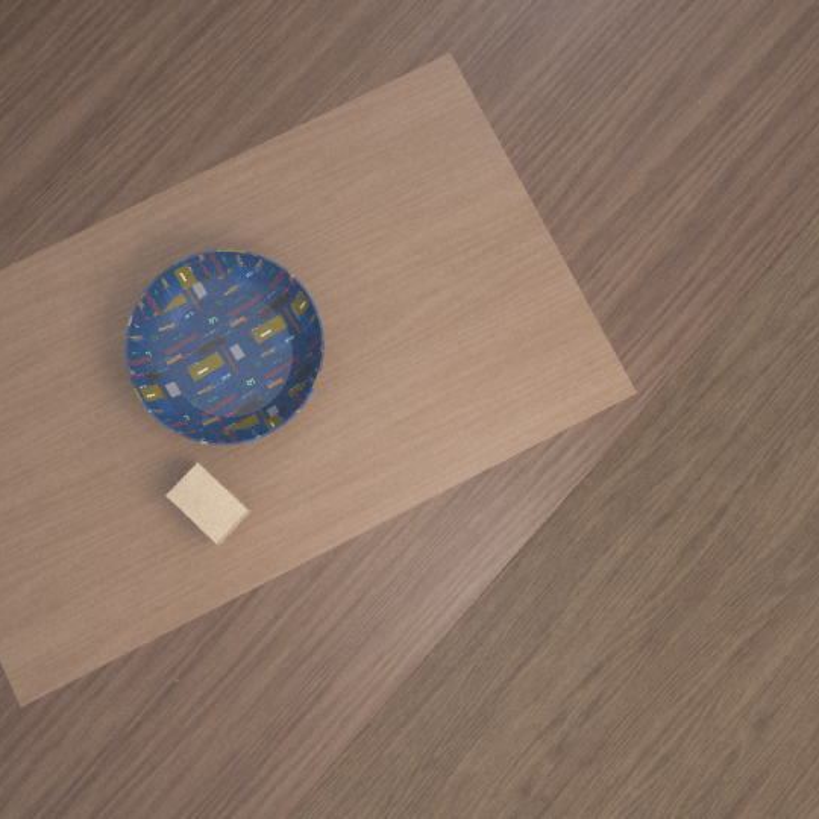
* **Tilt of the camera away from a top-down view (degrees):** 8
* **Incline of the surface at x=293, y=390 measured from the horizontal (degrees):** 46
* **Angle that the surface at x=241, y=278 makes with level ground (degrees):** 46
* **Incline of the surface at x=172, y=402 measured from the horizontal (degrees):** 45
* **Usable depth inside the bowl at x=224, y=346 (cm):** 4.3
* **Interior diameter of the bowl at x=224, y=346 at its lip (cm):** 17.3
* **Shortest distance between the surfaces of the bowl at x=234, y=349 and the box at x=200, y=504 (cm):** 1.8
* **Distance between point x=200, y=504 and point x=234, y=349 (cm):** 15.0
